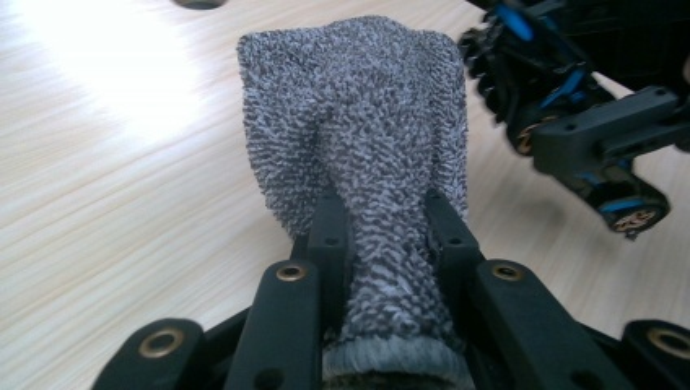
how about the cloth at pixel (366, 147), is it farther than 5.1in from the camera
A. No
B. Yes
A.
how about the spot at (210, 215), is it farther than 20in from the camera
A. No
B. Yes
A.
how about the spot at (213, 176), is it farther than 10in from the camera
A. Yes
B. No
B.
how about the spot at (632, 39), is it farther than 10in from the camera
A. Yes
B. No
B.
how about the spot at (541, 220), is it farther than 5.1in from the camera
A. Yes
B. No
A.
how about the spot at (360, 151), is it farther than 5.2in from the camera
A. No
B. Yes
A.
